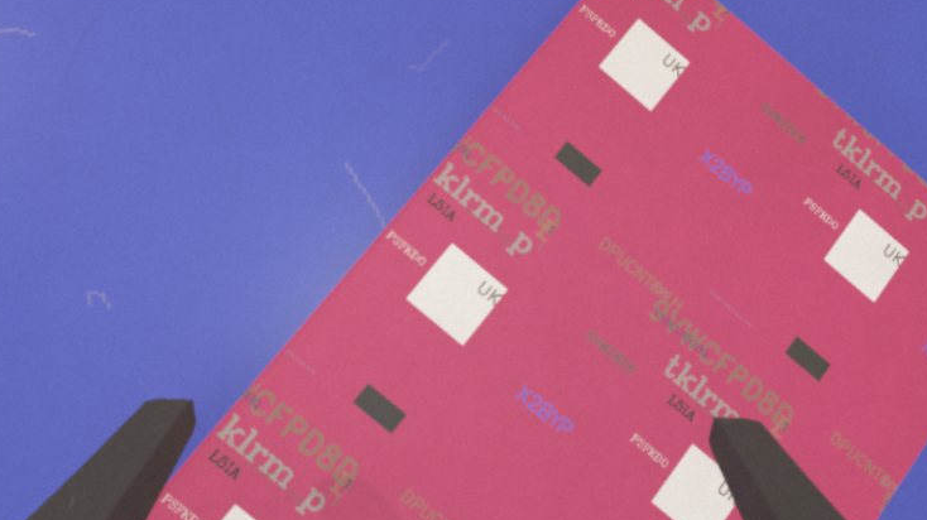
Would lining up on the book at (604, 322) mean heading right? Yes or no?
Yes

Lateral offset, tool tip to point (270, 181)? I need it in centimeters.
Left: 4.2 centimeters

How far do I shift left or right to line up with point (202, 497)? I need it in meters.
Left: 0.049 meters

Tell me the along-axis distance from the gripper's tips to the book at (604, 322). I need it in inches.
Approx. 1.4 inches

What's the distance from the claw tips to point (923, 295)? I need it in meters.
Approx. 0.117 meters

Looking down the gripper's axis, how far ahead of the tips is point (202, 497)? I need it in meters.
Approx. 0.007 meters

